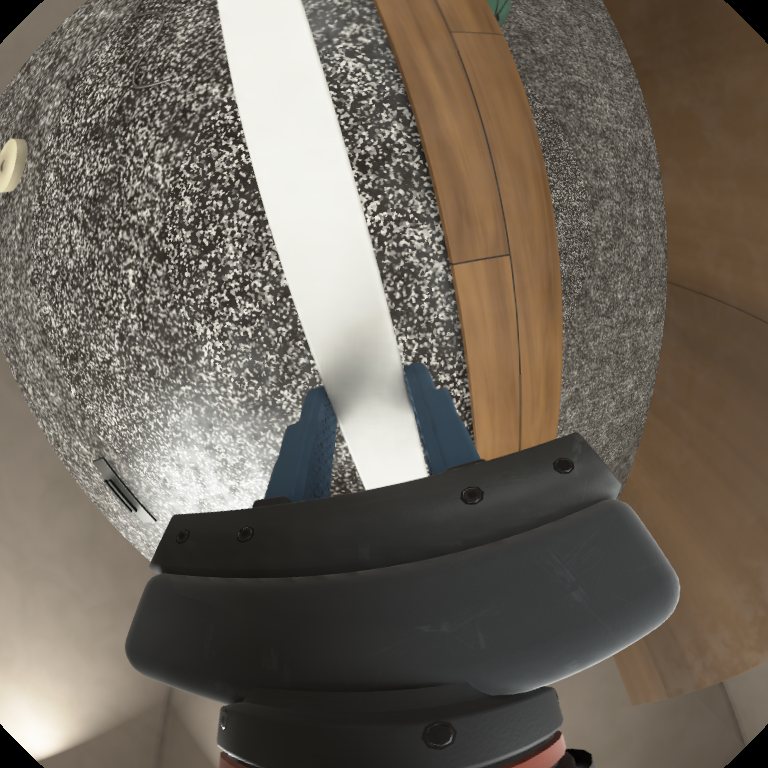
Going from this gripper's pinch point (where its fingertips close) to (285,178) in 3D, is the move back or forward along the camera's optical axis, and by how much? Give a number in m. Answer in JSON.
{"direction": "back", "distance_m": 0.054}

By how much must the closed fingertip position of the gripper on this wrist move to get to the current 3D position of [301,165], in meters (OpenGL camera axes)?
(-0.025, 0.089, 0.056)

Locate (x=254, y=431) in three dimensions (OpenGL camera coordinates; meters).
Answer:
(-0.215, -0.079, -0.479)

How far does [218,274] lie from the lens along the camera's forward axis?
0.360 m

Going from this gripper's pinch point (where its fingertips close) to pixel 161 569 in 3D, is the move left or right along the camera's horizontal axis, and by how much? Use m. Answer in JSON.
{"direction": "left", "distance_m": 0.047}

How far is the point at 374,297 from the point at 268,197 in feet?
0.201

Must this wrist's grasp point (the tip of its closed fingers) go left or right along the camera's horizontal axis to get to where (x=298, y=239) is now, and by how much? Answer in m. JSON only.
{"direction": "left", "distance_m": 0.027}

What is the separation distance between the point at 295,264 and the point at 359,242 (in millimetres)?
27

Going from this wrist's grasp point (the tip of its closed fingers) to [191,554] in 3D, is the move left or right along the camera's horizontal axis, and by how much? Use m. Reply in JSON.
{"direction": "left", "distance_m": 0.038}

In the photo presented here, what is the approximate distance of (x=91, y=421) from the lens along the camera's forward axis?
1.477ft

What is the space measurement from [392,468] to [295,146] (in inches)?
6.43

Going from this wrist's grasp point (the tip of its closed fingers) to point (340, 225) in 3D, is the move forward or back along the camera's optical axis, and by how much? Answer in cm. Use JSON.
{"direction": "back", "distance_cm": 4.3}

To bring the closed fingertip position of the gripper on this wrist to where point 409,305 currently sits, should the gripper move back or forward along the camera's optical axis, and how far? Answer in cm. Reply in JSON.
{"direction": "forward", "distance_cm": 24.9}

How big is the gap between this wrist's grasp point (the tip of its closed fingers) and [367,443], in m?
0.027

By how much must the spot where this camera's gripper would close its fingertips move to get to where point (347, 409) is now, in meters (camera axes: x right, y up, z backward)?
(-0.010, -0.008, 0.004)

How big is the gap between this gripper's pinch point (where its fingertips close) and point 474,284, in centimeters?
28.5

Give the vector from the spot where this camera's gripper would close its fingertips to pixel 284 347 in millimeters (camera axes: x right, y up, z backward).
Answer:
(-132, 55, -264)

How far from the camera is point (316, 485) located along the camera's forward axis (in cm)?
10.0

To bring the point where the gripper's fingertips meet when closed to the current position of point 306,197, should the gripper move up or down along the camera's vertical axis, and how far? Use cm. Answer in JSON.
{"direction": "up", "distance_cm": 7.7}

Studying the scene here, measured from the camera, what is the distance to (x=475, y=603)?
1.45 inches
